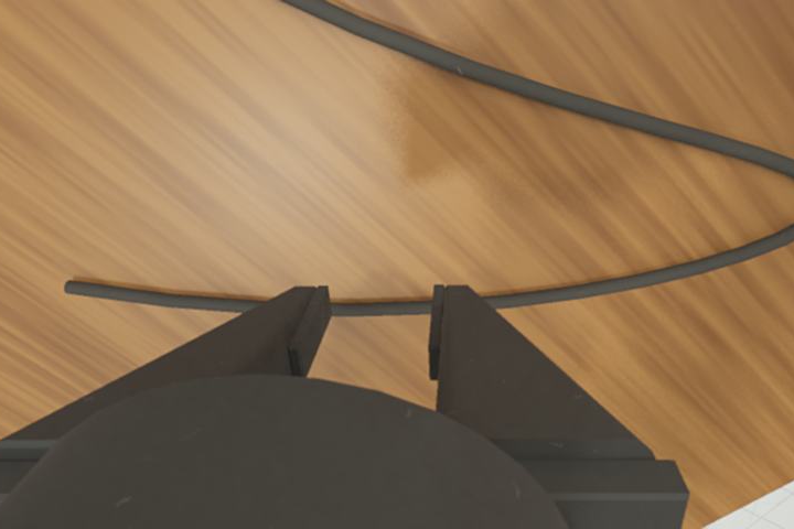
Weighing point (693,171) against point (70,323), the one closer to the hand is point (693,171).
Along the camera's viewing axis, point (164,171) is 0.168 m out.
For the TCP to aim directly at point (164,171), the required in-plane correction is 0.074 m left and 0.015 m up.
